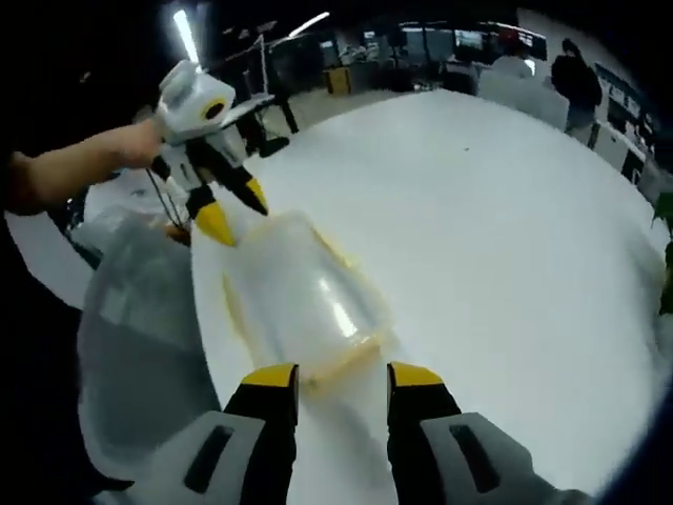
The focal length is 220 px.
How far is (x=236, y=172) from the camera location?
22.7 centimetres

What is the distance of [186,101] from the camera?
130mm

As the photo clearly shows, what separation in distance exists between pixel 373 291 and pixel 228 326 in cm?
19.5

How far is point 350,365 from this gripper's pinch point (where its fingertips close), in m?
0.088

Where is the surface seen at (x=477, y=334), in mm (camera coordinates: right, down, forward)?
(138, 75, 182)

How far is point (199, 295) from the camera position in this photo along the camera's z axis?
1.021 feet

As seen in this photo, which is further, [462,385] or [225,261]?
[225,261]

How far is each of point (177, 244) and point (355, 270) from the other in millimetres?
389

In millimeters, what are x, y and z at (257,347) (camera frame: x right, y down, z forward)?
(-97, 104, 236)

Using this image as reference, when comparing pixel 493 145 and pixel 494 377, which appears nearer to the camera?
pixel 494 377

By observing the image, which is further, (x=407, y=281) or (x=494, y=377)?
(x=407, y=281)

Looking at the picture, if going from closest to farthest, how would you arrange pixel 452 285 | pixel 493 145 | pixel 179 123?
pixel 179 123
pixel 452 285
pixel 493 145

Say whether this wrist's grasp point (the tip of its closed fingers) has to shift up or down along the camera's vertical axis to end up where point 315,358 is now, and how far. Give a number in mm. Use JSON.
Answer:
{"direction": "down", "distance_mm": 47}

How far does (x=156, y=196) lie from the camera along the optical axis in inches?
26.77

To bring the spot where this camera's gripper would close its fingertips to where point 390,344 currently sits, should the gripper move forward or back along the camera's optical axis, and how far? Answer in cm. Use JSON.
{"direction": "forward", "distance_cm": 7.6}

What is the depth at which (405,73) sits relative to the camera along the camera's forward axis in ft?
11.049

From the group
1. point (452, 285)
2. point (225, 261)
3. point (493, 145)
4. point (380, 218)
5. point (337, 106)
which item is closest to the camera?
point (452, 285)

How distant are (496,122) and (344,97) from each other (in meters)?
4.512

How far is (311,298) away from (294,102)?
19.746ft

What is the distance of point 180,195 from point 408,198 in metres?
0.304

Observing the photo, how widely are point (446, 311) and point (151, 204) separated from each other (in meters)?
1.008

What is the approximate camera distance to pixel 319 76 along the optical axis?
4065 mm

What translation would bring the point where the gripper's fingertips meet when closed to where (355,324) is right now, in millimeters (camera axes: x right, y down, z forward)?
(6, 13, 99)

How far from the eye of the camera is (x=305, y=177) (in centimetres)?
43.6

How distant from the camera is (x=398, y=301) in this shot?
0.755 ft

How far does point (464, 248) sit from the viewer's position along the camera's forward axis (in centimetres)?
24.5

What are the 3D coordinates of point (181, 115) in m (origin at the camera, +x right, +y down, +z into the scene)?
(-0.148, -0.135, 0.135)
